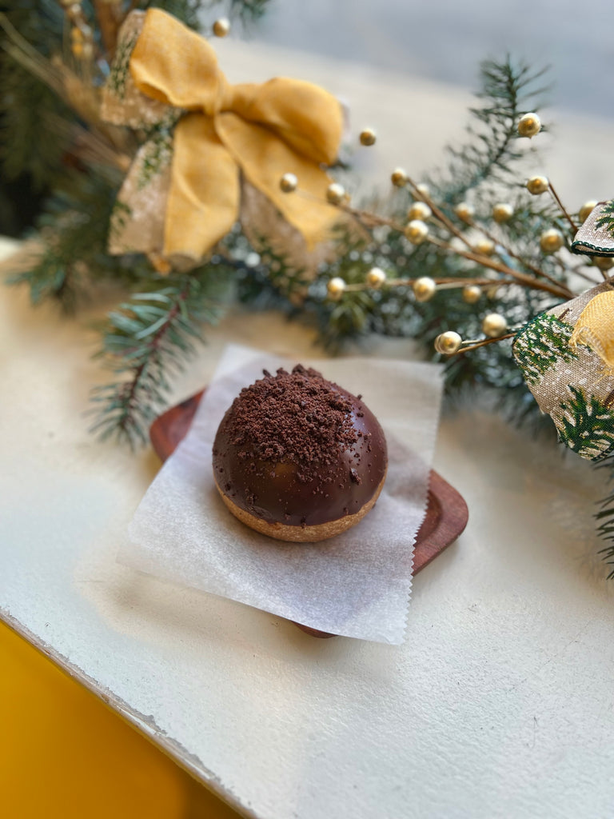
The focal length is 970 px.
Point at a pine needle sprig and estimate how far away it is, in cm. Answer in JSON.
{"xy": [154, 348], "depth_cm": 54.8}
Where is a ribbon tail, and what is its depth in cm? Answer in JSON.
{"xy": [200, 189], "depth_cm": 54.5}
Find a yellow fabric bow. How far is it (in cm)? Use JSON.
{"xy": [234, 139], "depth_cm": 55.0}
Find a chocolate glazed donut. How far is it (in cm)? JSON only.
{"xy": [300, 456], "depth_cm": 45.1}
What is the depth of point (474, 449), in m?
0.548
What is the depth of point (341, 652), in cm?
45.1
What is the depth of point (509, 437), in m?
0.554
